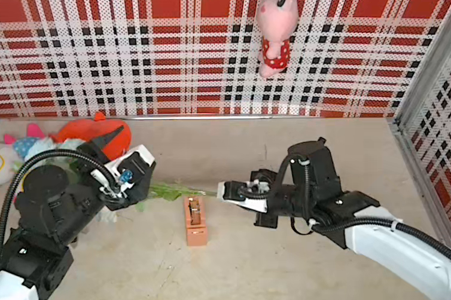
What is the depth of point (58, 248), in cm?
58.0
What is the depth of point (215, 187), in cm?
74.9
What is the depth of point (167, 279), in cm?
93.7
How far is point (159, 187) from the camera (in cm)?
80.7
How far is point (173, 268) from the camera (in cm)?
95.3
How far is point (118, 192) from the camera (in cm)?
59.2
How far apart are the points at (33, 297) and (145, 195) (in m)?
0.222
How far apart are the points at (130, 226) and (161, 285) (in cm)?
15.9
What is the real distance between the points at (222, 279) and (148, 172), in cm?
35.4
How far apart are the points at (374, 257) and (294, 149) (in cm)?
20.4
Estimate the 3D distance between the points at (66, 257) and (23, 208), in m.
0.093
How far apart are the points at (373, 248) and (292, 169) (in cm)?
18.3
